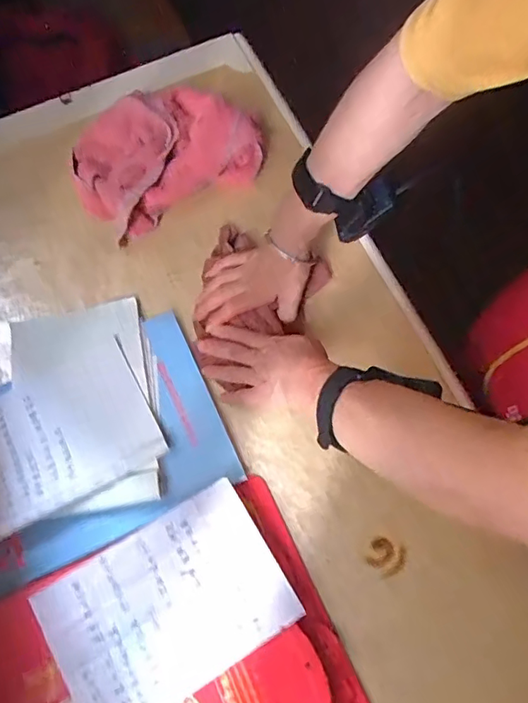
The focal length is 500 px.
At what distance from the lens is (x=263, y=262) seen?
55.5cm

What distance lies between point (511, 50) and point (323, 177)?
0.181 m

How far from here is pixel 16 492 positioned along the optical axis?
49.9cm

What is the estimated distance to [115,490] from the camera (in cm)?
50.2

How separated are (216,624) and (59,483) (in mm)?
206

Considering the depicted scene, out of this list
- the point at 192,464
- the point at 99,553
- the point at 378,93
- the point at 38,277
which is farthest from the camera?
the point at 38,277

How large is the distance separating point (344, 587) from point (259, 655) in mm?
103

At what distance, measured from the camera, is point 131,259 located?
614mm

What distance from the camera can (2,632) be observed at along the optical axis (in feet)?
1.489

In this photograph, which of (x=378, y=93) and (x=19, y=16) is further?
(x=19, y=16)

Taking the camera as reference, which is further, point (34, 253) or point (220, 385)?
point (34, 253)

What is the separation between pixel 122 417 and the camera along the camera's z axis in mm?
541

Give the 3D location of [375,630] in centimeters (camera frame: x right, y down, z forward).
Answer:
(10.6, 26.6, 47.8)

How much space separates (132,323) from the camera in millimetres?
574

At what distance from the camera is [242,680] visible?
1.428ft

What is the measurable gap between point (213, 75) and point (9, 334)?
44.8 cm

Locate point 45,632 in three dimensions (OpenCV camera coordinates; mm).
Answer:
(-193, 248, 443)

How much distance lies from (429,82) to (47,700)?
568mm

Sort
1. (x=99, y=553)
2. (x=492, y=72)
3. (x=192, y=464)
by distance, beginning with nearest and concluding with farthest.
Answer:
(x=492, y=72)
(x=99, y=553)
(x=192, y=464)

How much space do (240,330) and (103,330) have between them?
6.37 inches

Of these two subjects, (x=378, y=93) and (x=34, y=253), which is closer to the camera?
(x=378, y=93)

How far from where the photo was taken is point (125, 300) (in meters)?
0.581

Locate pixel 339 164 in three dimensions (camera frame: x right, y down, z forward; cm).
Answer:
(6.4, -16.0, 42.9)
